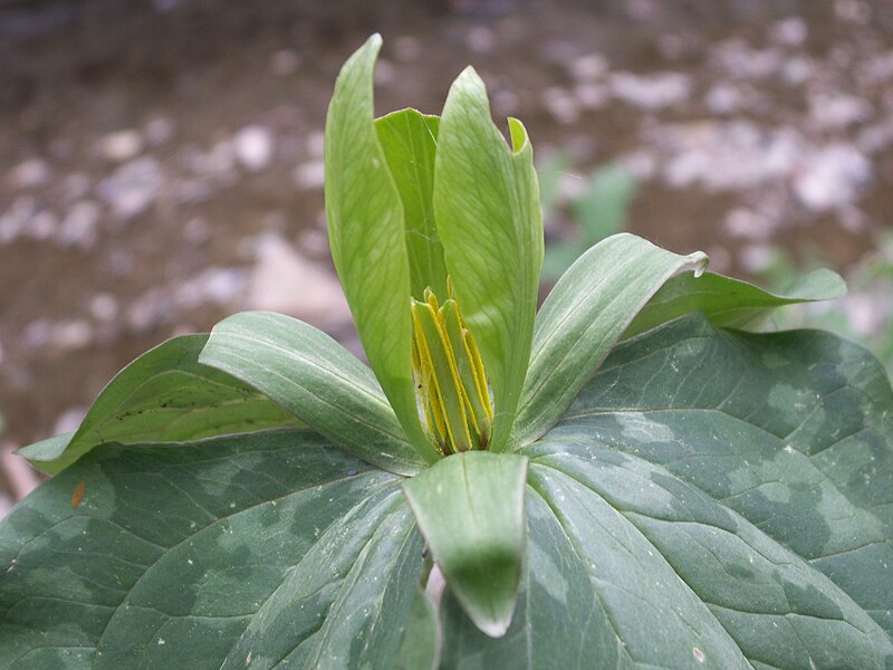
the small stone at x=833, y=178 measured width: 3.5 centimeters
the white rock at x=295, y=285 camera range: 51.3 centimeters
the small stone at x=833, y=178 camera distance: 58.9 centimeters
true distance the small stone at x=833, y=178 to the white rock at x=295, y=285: 25.1 centimeters
